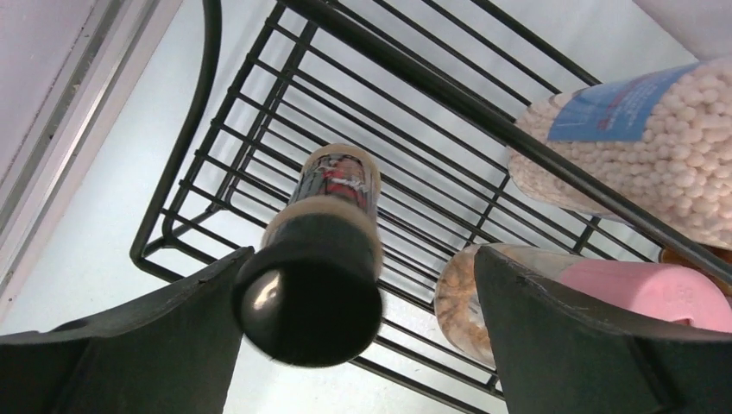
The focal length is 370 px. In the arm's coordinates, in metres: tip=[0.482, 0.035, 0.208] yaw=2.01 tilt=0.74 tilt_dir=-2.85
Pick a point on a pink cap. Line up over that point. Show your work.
Pink cap: pixel (666, 292)
Spot straight below the gripper: (364, 255)
Error right in the picture: about 0.086 m
Error up in the picture: about -0.002 m
Picture right, in the arm's axes = (cos(yaw), sin(yaw)) = (cos(2.01), sin(2.01)) = (-0.425, 0.905)
Picture up, in the arm's axes = (-sin(yaw), cos(yaw)) = (-0.905, -0.425)
Move = error right * picture right + error up * picture up = 0.086 * (-0.425, 0.905) + (-0.002) * (-0.905, -0.425) = (-0.035, 0.079) m
Target = tip + move = (0.482, 0.035) + (-0.035, 0.079) = (0.447, 0.114) m
Distance to move = sqrt((-0.035)^2 + 0.079^2) = 0.086 m
Lined up before moving (within 0.02 m)? 0.086 >= 0.02, so no
